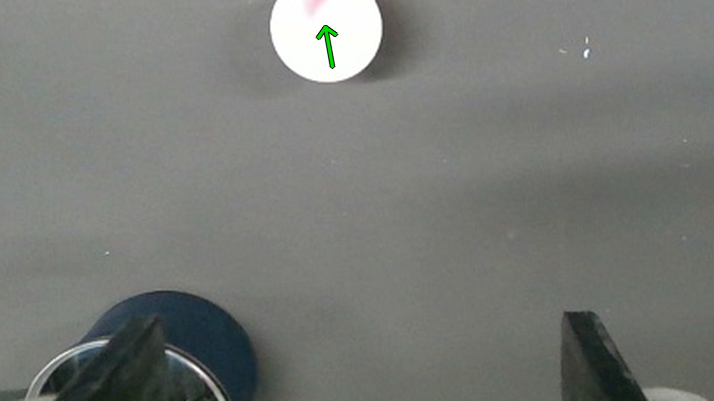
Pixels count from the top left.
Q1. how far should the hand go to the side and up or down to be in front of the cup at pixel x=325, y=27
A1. Adjust 0.056 metres to the left and 0.088 metres up.

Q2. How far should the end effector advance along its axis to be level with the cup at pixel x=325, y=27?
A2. Around 0.378 metres to go.

